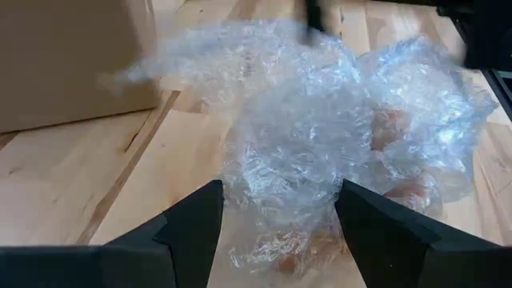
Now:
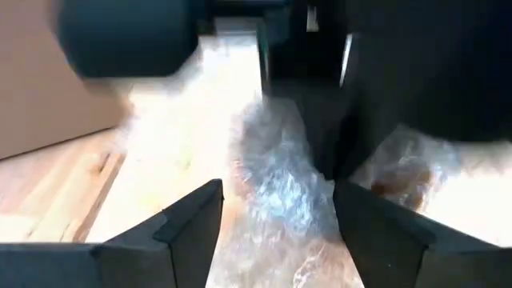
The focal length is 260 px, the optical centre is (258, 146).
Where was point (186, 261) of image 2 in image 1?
on the gripper
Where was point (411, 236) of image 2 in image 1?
on the gripper
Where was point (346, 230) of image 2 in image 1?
on the gripper
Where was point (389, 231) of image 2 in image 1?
on the gripper
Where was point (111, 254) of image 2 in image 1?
on the gripper
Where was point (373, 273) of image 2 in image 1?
on the gripper
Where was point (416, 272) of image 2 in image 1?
on the gripper
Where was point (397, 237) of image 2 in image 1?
on the gripper
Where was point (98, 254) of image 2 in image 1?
on the gripper
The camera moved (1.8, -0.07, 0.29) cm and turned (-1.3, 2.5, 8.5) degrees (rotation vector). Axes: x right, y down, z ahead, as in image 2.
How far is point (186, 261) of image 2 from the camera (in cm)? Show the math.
Match in image 1: it moves with the camera, so can't triangulate
Depth ≈ 6.5 cm
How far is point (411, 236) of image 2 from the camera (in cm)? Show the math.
Match in image 1: it moves with the camera, so can't triangulate
Depth ≈ 6.2 cm
